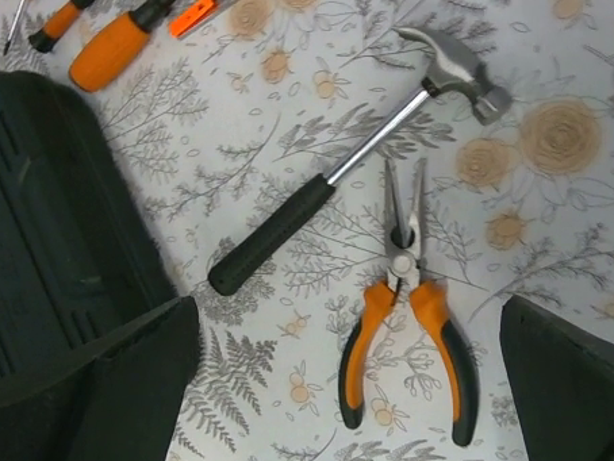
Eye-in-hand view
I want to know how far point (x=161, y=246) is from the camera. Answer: 15.3 inches.
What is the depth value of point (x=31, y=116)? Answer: 13.8 inches.
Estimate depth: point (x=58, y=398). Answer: 3.2 inches.
